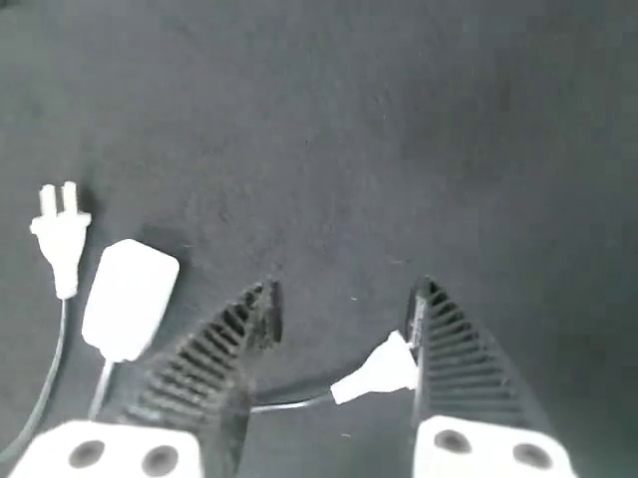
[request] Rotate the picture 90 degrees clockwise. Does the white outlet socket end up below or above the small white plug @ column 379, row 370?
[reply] above
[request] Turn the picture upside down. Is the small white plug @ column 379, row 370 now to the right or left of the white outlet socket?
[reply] left
